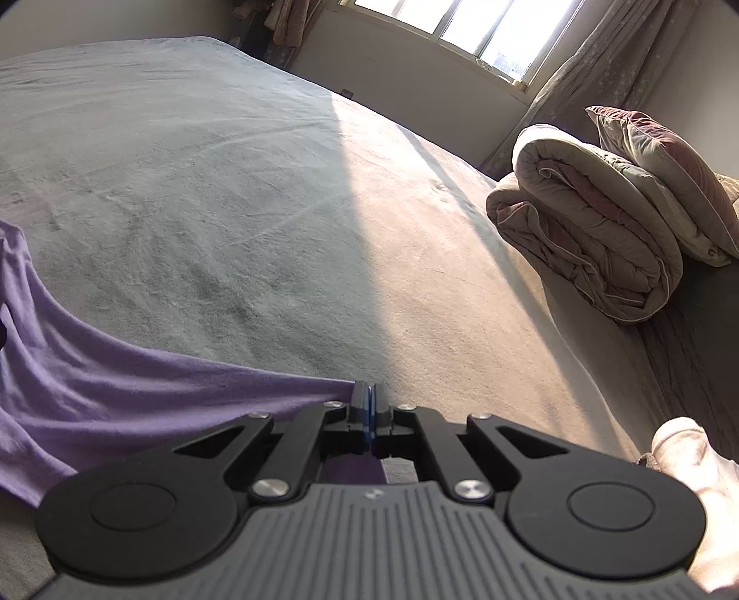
Distance to the point at (463, 24) exceeds distance to the point at (634, 429) by how much? Give it in cm.

126.5 centimeters

which one is more distant the point at (239, 470) or the point at (507, 38)

The point at (507, 38)

What margin of depth does the point at (290, 357) have over the point at (87, 388)? Give it in cm.

10.6 centimeters

Say the depth of the point at (546, 455). Give it in cm.

6.7 centimeters

